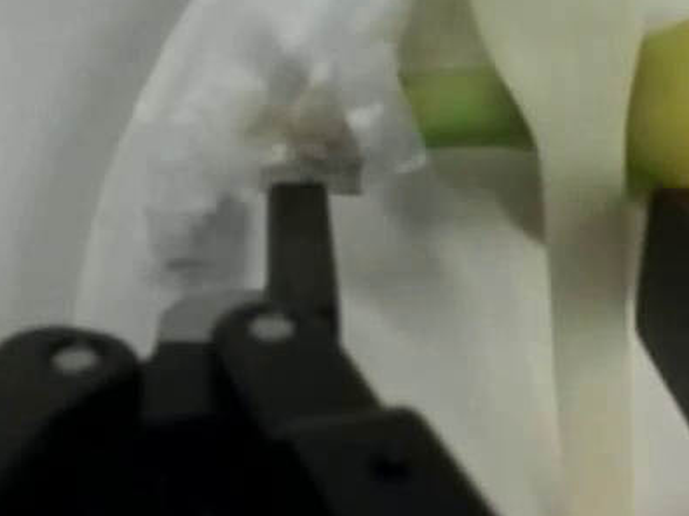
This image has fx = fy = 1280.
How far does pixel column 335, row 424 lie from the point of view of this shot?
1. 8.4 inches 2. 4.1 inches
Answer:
2
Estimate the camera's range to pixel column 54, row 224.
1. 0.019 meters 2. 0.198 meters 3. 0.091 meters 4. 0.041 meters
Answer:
2
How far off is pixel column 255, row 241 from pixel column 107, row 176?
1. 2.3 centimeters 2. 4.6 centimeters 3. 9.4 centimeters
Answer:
1
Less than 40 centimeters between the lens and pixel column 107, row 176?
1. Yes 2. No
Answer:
1
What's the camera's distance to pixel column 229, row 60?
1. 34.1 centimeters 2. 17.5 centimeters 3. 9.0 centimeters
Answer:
2
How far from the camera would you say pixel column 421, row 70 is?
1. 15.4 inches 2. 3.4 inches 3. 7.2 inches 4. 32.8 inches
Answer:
3
